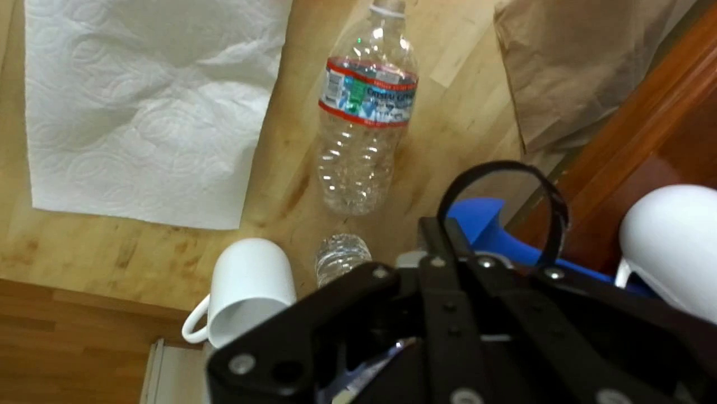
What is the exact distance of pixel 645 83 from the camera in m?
0.291

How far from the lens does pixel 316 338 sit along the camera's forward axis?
0.095 m

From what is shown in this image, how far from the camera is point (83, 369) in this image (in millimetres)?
1780

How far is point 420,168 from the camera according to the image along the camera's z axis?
1.446ft

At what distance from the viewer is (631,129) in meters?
0.295

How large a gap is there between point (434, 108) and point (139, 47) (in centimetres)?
25.7

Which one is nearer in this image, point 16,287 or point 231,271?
point 231,271

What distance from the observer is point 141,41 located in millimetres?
303

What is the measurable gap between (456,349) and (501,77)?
374 mm

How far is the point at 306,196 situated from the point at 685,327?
1.173 ft

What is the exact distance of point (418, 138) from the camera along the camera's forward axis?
0.419 m

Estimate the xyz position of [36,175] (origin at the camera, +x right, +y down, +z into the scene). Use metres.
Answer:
(-0.274, -0.023, 0.348)

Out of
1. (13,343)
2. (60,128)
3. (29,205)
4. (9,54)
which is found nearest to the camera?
(9,54)

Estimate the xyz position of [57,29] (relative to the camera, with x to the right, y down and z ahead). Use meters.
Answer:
(-0.211, -0.121, 0.287)

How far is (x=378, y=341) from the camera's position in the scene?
0.123 meters

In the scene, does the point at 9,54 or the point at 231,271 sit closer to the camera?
the point at 9,54

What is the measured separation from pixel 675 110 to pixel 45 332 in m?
2.060
